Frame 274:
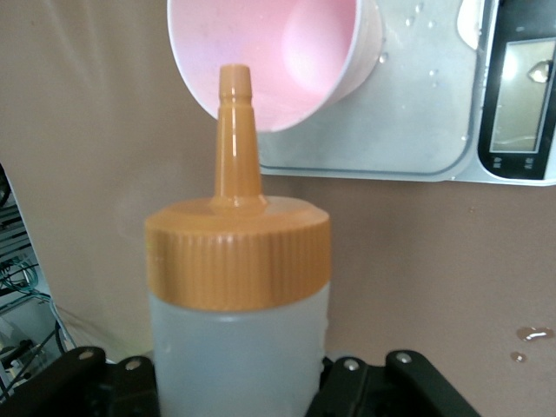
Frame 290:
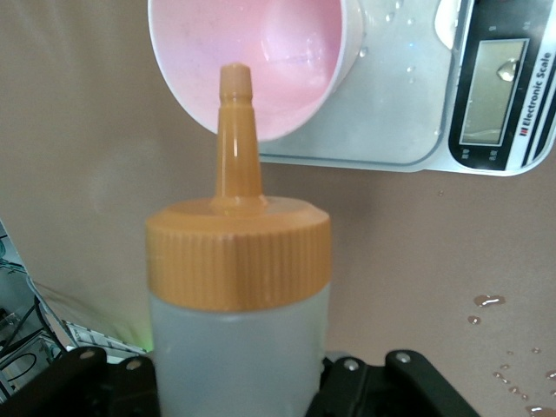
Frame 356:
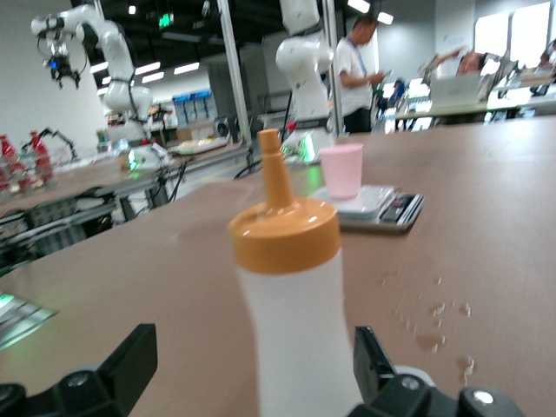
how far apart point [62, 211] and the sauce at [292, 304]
Approximately 142.6 cm.
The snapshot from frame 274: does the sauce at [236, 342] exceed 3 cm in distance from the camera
Yes.
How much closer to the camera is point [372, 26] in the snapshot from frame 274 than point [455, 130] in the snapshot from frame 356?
130.0 cm.
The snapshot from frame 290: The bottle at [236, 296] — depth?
Approximately 7.6 cm.
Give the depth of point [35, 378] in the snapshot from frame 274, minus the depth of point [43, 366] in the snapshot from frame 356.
-24.4 cm.
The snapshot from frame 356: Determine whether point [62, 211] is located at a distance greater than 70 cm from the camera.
Yes.
